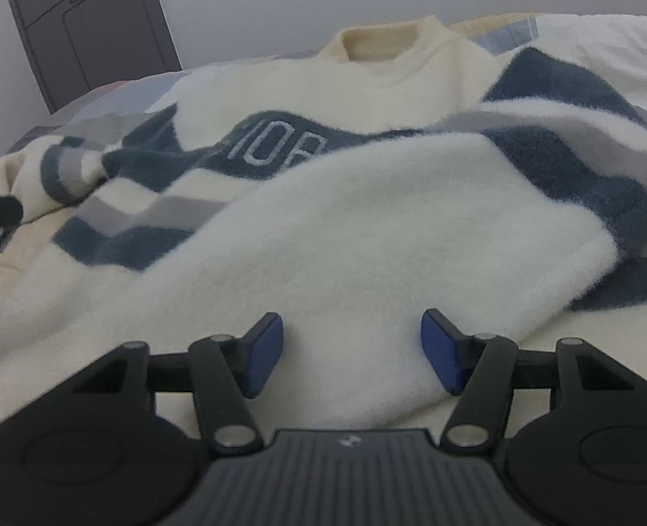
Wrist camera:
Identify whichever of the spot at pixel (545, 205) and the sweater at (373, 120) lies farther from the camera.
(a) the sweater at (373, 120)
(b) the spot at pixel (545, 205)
a
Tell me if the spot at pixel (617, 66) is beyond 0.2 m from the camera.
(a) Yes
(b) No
a
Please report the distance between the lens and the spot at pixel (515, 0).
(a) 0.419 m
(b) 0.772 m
b
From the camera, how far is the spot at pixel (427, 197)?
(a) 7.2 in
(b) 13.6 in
a
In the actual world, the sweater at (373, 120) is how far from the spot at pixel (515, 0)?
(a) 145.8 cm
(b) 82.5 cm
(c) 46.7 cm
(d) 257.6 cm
b
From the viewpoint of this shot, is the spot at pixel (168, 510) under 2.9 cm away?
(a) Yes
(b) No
b
